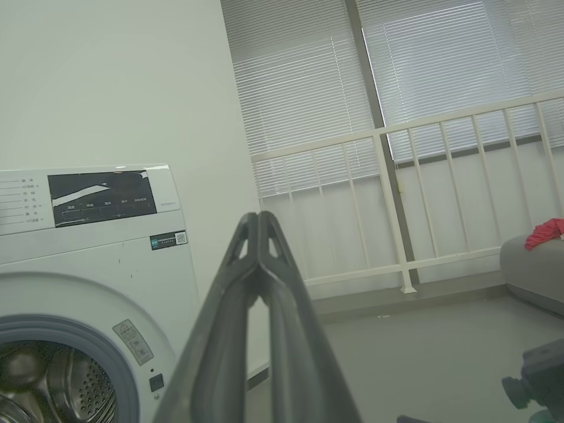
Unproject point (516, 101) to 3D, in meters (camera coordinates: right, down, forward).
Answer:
(1.601, -0.751, 1.988)

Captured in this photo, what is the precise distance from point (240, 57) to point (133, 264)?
6.556 ft

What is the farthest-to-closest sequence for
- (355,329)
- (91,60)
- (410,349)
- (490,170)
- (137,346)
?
1. (490,170)
2. (355,329)
3. (410,349)
4. (91,60)
5. (137,346)

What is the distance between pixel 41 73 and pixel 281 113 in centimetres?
148.5

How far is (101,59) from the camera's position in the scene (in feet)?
3.208

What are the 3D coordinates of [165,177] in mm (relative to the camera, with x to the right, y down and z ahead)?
(-219, -63, 526)

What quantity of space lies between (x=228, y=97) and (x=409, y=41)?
5.242ft

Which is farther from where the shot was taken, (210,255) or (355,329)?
(355,329)

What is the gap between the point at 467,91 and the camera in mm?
2080

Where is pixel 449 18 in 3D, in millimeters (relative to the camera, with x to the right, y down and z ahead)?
(1215, -1399, 2061)

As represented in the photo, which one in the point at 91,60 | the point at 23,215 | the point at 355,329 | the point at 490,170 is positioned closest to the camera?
the point at 23,215

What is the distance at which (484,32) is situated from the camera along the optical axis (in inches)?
79.97

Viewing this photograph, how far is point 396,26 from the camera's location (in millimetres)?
2122

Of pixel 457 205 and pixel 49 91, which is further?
pixel 457 205

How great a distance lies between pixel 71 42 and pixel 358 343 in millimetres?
1747

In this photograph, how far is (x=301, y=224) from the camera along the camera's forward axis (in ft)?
6.837

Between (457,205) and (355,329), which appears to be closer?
(355,329)

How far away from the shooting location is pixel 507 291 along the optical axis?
174.6 cm

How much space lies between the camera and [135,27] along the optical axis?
107.3cm

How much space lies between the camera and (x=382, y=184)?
1977mm

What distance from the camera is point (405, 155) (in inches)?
82.10

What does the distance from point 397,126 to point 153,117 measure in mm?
1676

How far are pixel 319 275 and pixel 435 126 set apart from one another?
1332 millimetres
